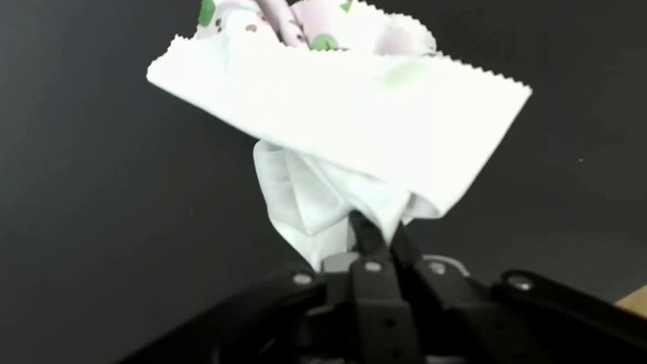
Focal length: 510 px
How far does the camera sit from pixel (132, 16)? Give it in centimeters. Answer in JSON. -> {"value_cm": 30.7}
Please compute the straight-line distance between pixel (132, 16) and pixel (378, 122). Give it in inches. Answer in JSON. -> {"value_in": 8.5}
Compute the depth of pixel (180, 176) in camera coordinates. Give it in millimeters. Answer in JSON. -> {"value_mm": 344}
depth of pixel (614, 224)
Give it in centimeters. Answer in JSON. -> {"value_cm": 40.6}
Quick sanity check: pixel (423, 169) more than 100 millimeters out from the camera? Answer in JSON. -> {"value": true}
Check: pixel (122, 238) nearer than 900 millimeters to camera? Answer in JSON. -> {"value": true}
